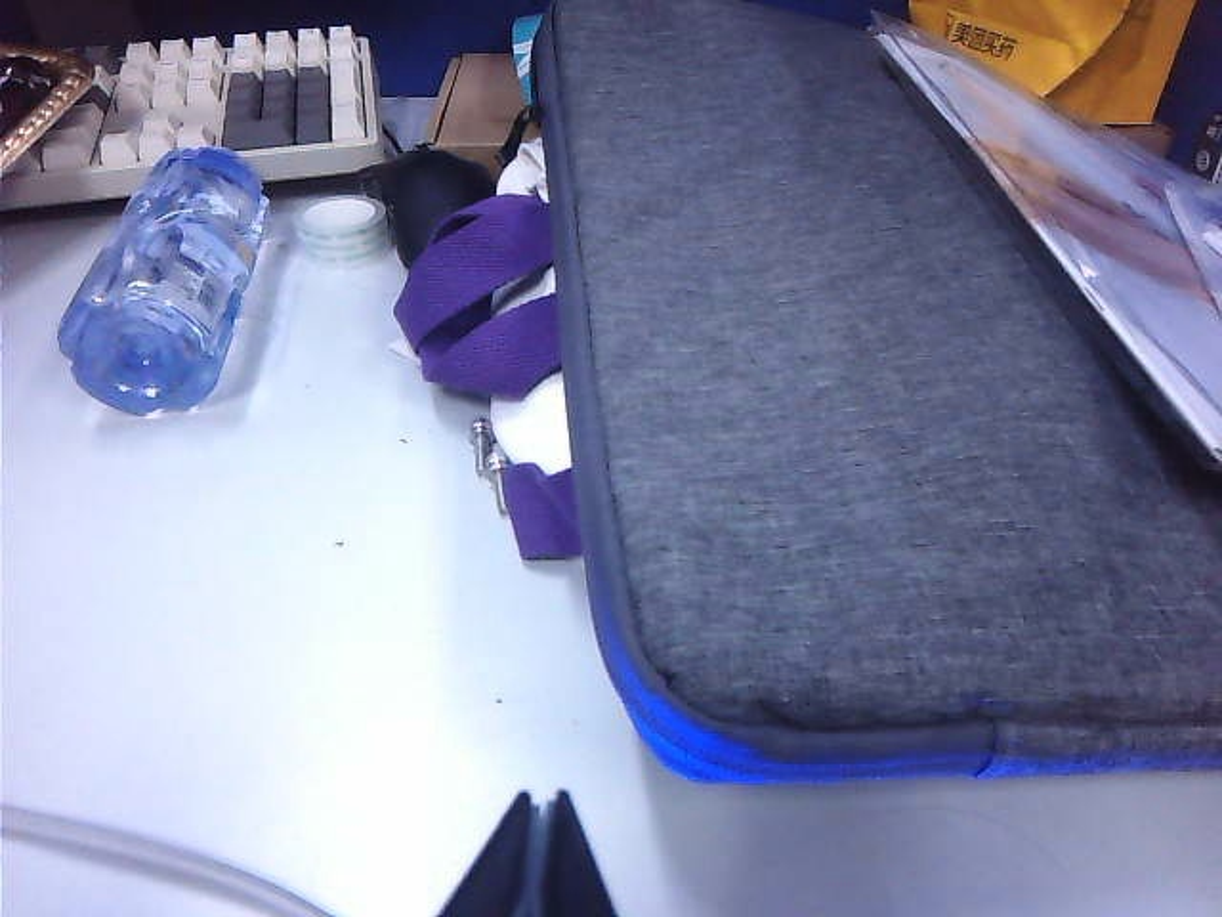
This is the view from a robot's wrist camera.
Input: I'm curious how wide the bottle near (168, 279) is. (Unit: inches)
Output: About 2.3 inches
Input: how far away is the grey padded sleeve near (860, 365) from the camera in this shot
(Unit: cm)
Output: About 25.3 centimetres
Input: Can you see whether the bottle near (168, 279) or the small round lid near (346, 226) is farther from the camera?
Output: The small round lid
